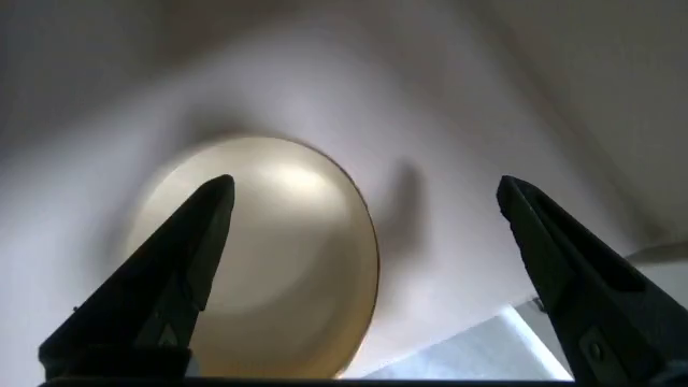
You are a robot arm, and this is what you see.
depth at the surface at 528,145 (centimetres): 18.1
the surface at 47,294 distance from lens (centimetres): 20.2
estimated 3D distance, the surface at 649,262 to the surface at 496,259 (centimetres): 6.9
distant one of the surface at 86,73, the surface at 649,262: surface at 86,73
